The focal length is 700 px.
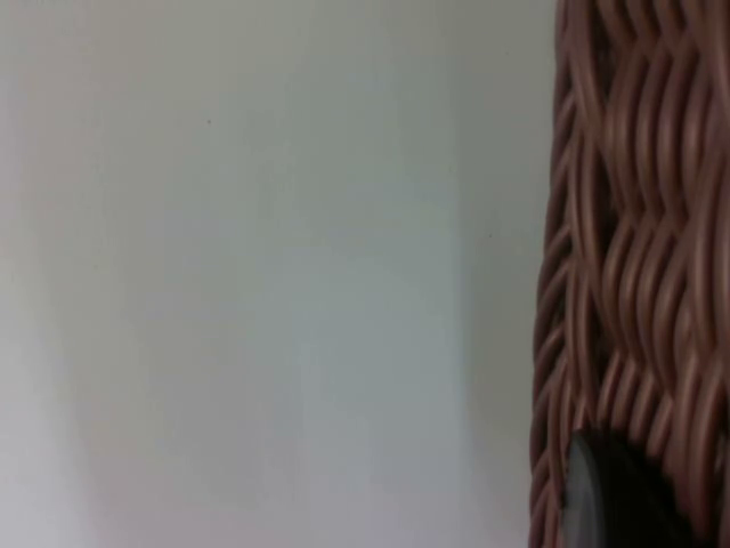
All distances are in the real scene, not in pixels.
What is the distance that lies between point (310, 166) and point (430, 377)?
98 mm

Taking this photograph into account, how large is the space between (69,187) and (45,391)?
0.214 ft

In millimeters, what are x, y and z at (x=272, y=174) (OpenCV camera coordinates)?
(-34, -39, 245)

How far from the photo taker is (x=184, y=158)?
232mm

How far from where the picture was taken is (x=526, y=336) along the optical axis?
30.1cm

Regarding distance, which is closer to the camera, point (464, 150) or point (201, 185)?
point (201, 185)

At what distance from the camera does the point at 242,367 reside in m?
0.251

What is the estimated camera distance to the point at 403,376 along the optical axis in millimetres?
279

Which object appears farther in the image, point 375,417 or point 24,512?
point 375,417

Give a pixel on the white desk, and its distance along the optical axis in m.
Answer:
[262, 275], 0.249 m

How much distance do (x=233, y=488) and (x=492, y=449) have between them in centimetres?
11.2

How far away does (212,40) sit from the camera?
0.756 feet

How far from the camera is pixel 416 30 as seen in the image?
258 mm

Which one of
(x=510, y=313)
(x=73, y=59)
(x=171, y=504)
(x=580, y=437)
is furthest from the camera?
(x=510, y=313)

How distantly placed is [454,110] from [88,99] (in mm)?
130

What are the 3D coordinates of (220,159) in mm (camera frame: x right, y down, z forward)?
(-50, -43, 237)

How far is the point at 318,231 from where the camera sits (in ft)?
0.836

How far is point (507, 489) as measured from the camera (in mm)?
308
